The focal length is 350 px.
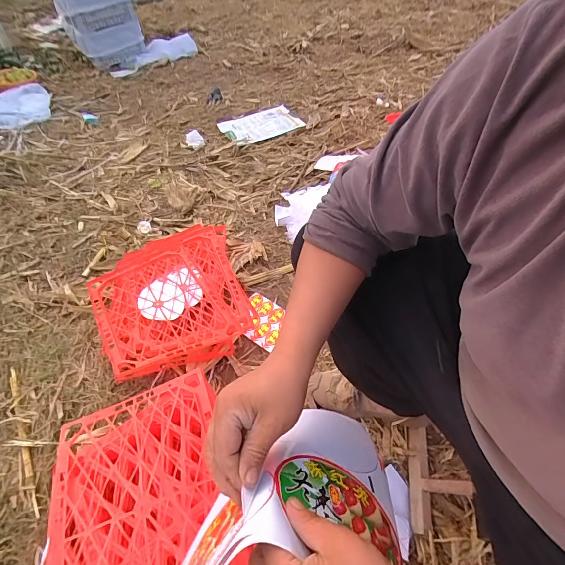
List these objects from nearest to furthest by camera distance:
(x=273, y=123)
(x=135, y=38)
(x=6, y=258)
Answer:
(x=6, y=258)
(x=273, y=123)
(x=135, y=38)

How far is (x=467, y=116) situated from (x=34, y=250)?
1.284 metres

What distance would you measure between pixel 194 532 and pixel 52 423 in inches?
16.67

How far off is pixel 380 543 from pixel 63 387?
2.509 ft

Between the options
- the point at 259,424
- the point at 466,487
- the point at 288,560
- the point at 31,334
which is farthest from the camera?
the point at 31,334

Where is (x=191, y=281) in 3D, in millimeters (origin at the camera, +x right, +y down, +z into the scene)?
(-249, -3, 951)

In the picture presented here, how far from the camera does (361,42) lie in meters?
2.309

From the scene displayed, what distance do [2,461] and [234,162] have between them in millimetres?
1238

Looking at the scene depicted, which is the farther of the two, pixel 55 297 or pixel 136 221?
pixel 136 221

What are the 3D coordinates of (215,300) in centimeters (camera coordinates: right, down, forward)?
(-17.6, 4.7, 91.0)

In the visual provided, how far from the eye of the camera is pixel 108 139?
1.589 meters

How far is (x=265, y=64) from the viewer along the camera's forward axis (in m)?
2.145

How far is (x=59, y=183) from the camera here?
4.602ft

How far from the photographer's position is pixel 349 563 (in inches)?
9.90

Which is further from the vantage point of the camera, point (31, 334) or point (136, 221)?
point (136, 221)

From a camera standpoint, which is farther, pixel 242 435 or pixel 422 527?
pixel 422 527

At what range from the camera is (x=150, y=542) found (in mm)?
544

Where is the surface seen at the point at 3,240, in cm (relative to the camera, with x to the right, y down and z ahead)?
(-92.5, -13.9, 114.9)

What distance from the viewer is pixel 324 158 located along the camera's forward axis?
1471mm

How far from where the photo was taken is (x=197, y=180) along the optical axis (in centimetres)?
142.9

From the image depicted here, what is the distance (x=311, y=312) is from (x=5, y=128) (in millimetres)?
1844

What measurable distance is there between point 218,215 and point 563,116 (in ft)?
3.708

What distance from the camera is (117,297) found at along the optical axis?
36.14 inches
